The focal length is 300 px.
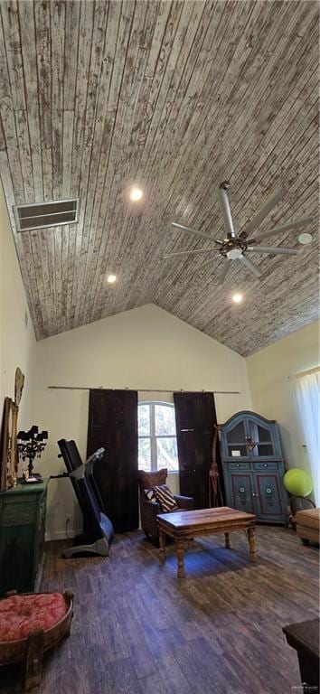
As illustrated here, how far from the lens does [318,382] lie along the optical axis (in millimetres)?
5352

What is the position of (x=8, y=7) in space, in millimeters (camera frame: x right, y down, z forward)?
(-845, -1894, 1688)

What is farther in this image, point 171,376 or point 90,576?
point 171,376

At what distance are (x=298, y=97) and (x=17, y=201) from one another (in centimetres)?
274

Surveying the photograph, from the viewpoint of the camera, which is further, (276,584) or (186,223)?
(186,223)

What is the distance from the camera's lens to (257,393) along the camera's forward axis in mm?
6992

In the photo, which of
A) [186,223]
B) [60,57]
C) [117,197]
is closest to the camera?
[60,57]

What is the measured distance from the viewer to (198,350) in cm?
712

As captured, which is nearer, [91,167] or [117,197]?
[91,167]

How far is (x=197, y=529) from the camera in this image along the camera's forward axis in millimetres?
3664

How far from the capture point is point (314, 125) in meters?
2.98

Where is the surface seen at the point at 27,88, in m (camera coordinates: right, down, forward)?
(-0.90, -1.75, 2.05)

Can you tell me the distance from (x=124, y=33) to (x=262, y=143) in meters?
1.75

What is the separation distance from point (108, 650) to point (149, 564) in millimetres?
1744

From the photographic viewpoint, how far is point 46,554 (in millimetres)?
4391

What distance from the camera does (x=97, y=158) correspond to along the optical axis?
8.99ft

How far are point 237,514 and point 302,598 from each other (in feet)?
3.96

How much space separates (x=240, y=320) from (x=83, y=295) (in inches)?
129

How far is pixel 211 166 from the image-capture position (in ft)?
11.1

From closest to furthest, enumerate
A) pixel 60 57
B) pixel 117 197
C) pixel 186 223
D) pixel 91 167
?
pixel 60 57, pixel 91 167, pixel 117 197, pixel 186 223

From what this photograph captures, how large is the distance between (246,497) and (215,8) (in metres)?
6.53

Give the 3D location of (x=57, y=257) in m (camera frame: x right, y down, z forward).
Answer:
(-1.30, -1.12, 3.82)

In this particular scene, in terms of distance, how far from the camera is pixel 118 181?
309 centimetres
